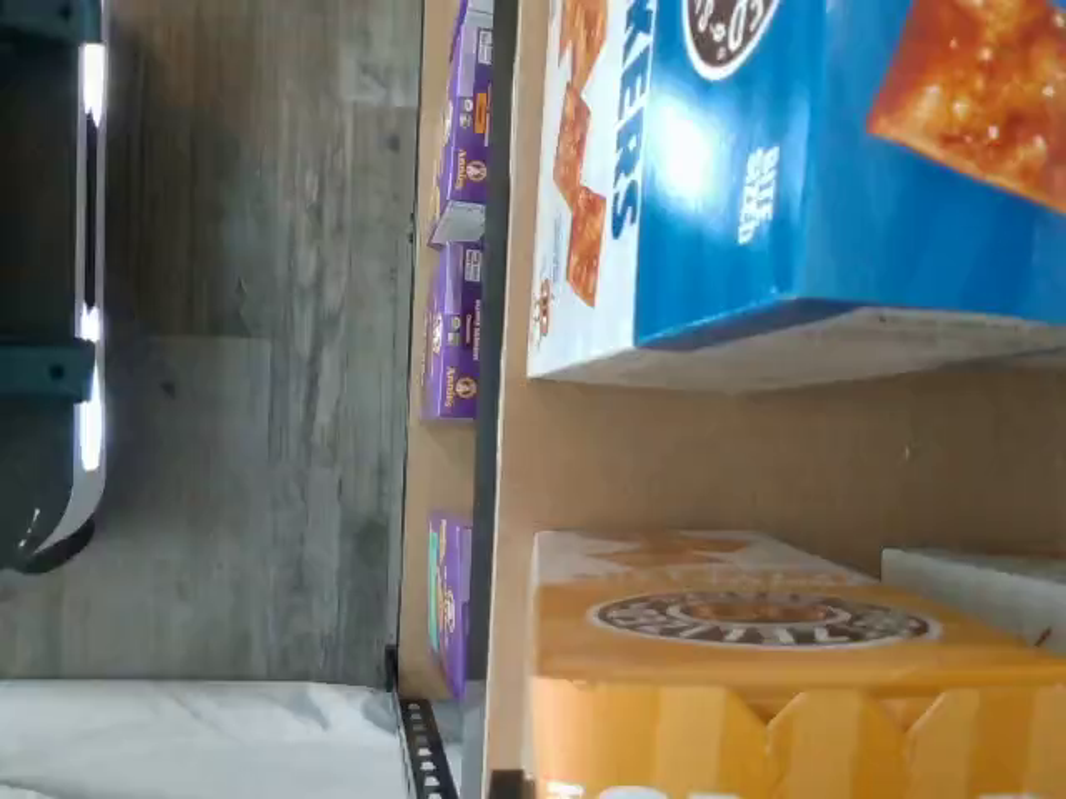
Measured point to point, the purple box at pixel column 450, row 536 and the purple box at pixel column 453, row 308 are 184 millimeters apart.
